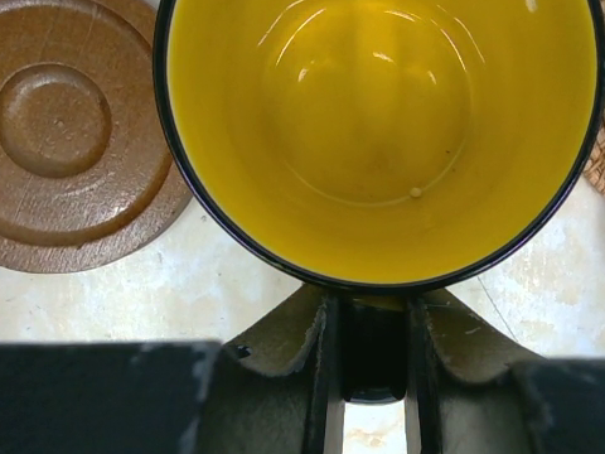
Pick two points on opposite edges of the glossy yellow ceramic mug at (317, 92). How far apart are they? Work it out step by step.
True span: about 8.6 cm
Opposite edges: (158, 92), (604, 92)
Span in the image = 604 - 158 = 446 px
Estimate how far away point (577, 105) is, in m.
0.10
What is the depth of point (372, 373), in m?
0.11
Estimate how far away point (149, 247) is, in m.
0.19
